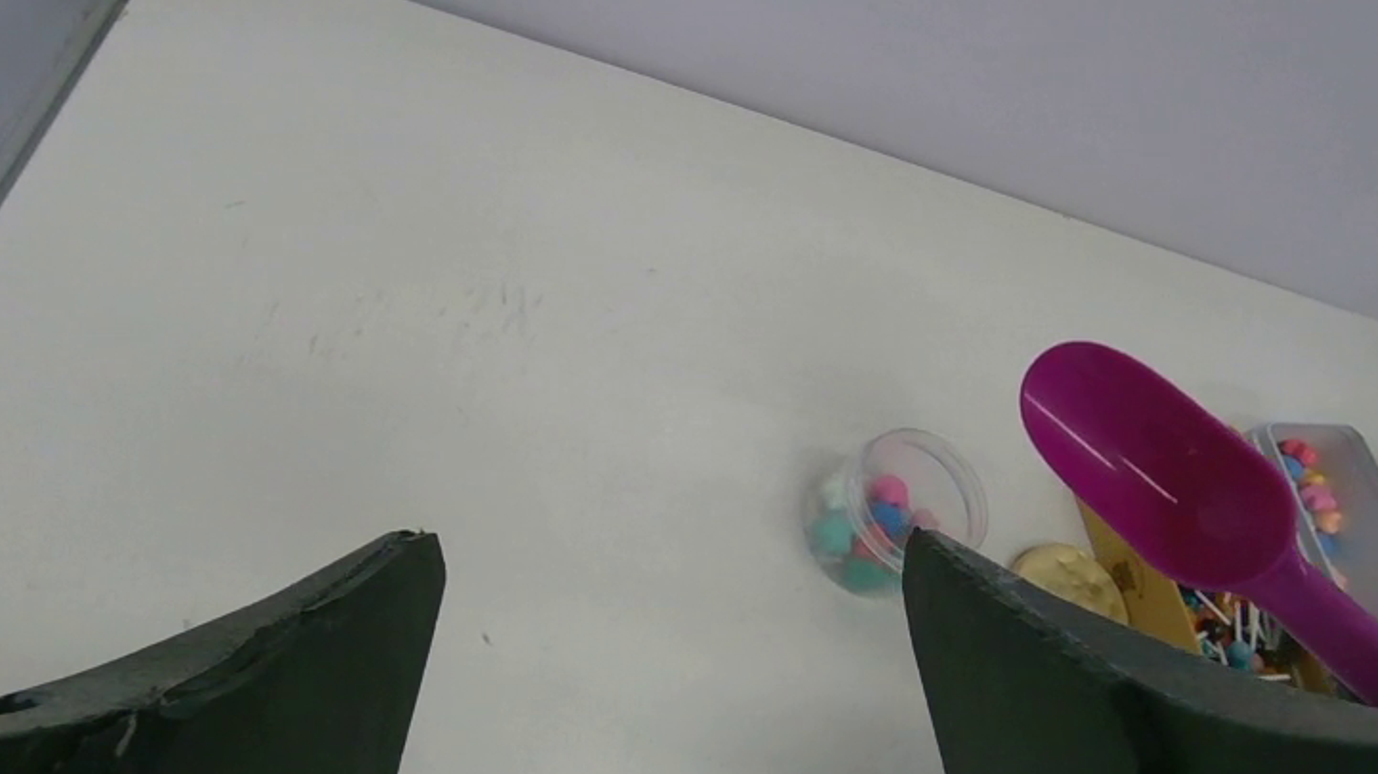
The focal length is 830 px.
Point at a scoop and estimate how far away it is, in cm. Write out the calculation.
Position in the image: (1151, 459)
Opposite edges: (1186, 583), (1279, 471)
Apparent size = √((1279 − 1186)² + (583 − 471)²) = 146 px
True size ≈ 5.4 cm
Depth = focal length × true size / apparent size = 830 × 5.4 / 146 = 30.7 cm
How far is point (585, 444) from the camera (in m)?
0.47
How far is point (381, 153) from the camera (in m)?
0.52
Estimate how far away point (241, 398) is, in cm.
42.7
